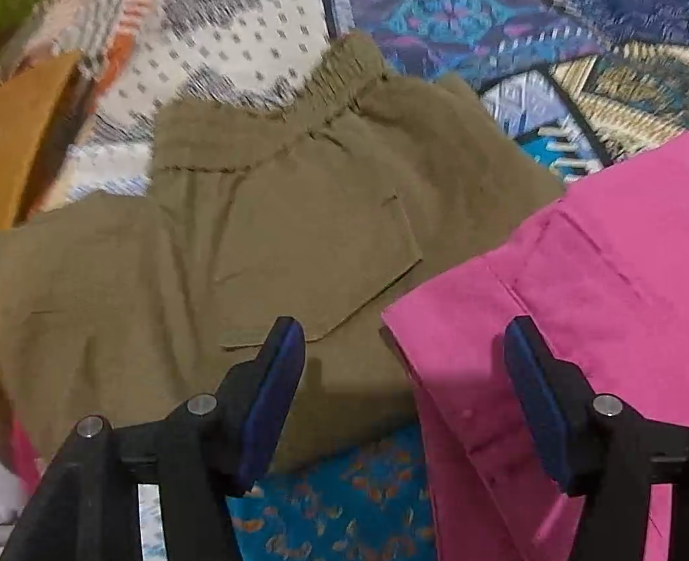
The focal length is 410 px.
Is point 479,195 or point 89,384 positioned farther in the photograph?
point 89,384

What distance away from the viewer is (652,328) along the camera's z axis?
0.344 ft

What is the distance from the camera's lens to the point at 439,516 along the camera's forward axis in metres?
0.122

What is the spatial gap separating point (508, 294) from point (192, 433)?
0.106 metres

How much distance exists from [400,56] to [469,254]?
16.8cm

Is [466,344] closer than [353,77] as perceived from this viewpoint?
Yes

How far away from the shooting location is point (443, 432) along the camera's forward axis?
130 mm

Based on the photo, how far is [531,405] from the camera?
0.291 ft

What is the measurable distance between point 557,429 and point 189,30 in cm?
35.2

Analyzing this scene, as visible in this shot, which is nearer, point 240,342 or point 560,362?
point 560,362

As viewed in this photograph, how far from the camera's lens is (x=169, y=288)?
0.696 ft

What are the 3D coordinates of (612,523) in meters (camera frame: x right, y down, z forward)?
(0.039, 0.041, 0.045)

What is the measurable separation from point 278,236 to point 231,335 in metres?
0.057

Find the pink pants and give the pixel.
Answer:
(668, 298)

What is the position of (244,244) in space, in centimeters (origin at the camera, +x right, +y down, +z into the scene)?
(-5.5, -1.8, 21.9)

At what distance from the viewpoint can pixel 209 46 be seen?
0.270 metres

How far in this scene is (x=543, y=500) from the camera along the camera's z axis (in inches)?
3.92

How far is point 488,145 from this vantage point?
0.523 feet
